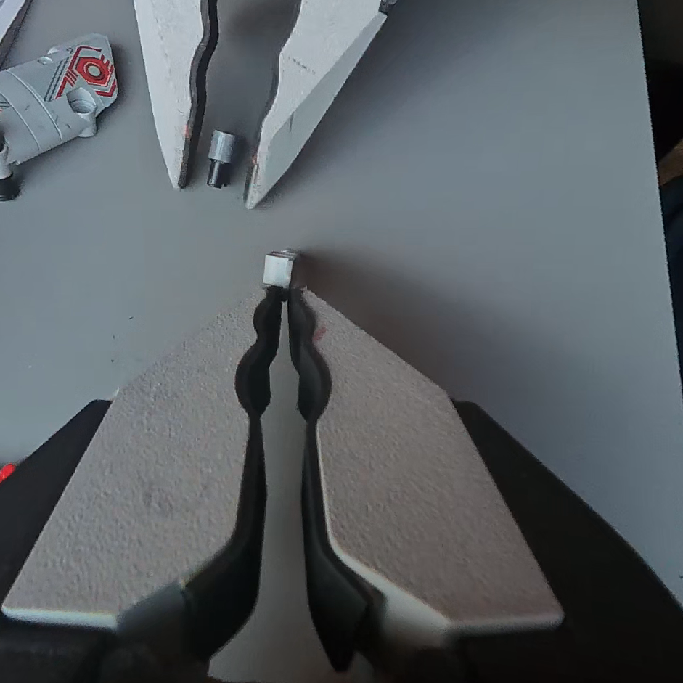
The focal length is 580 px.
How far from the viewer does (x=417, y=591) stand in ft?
0.223

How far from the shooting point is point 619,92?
245mm

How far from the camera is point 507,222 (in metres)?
0.207

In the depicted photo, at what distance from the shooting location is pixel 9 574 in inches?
2.56

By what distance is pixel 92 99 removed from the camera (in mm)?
174

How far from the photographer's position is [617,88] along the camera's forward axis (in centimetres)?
24.5

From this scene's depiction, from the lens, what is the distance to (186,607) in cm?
6.5

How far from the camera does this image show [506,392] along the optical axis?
183mm

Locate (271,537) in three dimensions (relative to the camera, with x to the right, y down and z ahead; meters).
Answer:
(-0.019, 0.051, 0.150)

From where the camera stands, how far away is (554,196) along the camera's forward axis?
8.53 inches
